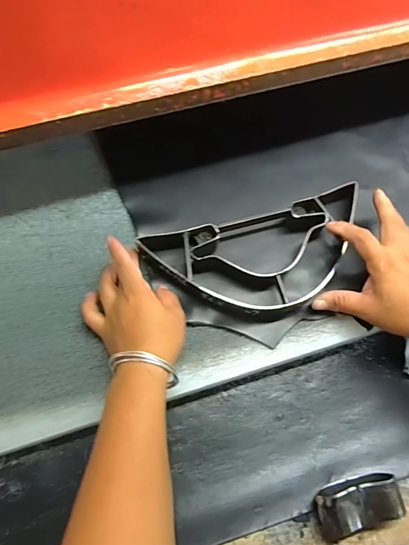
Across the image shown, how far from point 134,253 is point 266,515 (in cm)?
30.3

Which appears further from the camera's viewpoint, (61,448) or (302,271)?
(302,271)

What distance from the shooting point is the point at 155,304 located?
0.352m

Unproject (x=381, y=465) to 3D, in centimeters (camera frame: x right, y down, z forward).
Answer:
(17.9, 19.7, 36.8)

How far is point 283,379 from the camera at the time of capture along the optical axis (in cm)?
41.9

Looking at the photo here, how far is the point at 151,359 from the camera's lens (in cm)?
32.5

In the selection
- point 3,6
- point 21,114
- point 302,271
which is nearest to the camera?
point 3,6

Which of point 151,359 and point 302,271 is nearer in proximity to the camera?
point 151,359

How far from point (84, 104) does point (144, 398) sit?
0.280 meters

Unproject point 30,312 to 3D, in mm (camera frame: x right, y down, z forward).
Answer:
(-196, 46, 411)

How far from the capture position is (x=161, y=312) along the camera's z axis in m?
0.347

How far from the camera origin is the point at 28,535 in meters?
0.347

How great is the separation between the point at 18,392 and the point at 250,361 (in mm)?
245

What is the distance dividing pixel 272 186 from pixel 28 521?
45.8cm

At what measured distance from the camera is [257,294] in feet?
1.410

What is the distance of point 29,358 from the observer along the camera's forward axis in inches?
15.34

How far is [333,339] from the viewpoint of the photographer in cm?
40.5

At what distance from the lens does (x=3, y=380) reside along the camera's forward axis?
0.379 meters

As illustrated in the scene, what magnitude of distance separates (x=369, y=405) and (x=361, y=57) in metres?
0.382

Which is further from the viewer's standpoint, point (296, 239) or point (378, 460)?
point (296, 239)

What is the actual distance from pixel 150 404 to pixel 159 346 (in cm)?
5.1

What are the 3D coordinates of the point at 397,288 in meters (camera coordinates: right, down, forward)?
(0.190, 0.016, 0.357)

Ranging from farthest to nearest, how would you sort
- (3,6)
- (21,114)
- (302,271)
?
1. (302,271)
2. (21,114)
3. (3,6)
